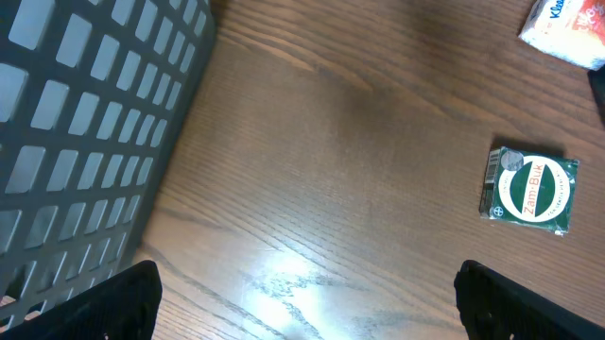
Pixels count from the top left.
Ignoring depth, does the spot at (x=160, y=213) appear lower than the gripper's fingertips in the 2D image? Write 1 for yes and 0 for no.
0

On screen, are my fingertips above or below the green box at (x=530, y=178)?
below

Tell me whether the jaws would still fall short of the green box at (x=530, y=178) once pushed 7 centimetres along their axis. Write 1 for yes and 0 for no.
1

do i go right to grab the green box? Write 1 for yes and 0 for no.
1

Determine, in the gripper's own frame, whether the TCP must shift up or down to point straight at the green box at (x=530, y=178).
down

